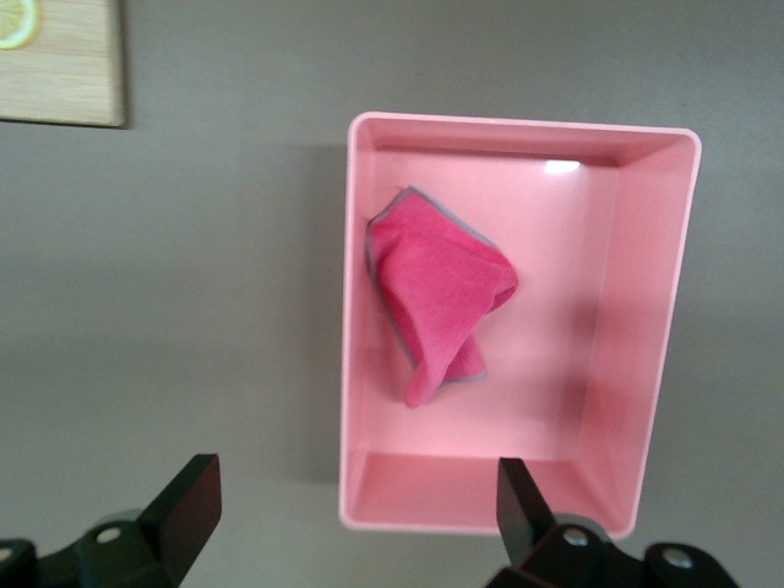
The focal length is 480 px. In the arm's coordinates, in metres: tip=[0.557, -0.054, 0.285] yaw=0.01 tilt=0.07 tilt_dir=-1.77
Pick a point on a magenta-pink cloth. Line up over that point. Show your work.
Magenta-pink cloth: pixel (439, 288)
Going straight down, the gripper lands at: (384, 305)
Error right in the image ≈ 0.047 m
Error up in the image ≈ 0.022 m
Image right, in the arm's axes = (cos(yaw), sin(yaw)) = (cos(0.01), sin(0.01)) = (1.000, 0.010)
Image up, in the arm's axes = (-sin(yaw), cos(yaw)) = (-0.010, 1.000)
Move = error right · image right + error up · image up = 0.047 · (1.000, 0.010) + 0.022 · (-0.010, 1.000) = (0.047, 0.022) m
Goal = tip + move = (0.557, -0.054) + (0.047, 0.022) = (0.604, -0.032) m
Length of the move = √(0.047² + 0.022²) = 0.052 m
Lined up to begin with (within 0.02 m)? 0.052 ≥ 0.02, so no
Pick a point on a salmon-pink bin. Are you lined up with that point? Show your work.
Salmon-pink bin: pixel (648, 306)
Going straight down, the gripper lands at: (384, 305)
Error right in the image ≈ 0.211 m
Error up in the image ≈ 0.009 m
Image right, in the arm's axes = (cos(yaw), sin(yaw)) = (cos(0.01), sin(0.01)) = (1.000, 0.010)
Image up, in the arm's axes = (-sin(yaw), cos(yaw)) = (-0.010, 1.000)
Move = error right · image right + error up · image up = 0.211 · (1.000, 0.010) + 0.009 · (-0.010, 1.000) = (0.211, 0.011) m
Goal = tip + move = (0.557, -0.054) + (0.211, 0.011) = (0.768, -0.043) m
Length of the move = √(0.211² + 0.011²) = 0.211 m
Lined up (within 0.02 m)? 0.211 ≥ 0.02, so no
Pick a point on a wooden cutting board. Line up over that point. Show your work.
Wooden cutting board: pixel (61, 74)
Going straight down, the gripper lands at: (384, 305)
Error right in the image ≈ -0.269 m
Error up in the image ≈ 0.205 m
Image right, in the arm's axes = (cos(yaw), sin(yaw)) = (cos(0.01), sin(0.01)) = (1.000, 0.010)
Image up, in the arm's axes = (-sin(yaw), cos(yaw)) = (-0.010, 1.000)
Move = error right · image right + error up · image up = -0.269 · (1.000, 0.010) + 0.205 · (-0.010, 1.000) = (-0.271, 0.202) m
Goal = tip + move = (0.557, -0.054) + (-0.271, 0.202) = (0.286, 0.148) m
Length of the move = √((-0.271)² + 0.202²) = 0.338 m
Lined up to begin with (within 0.02 m)? 0.338 ≥ 0.02, so no
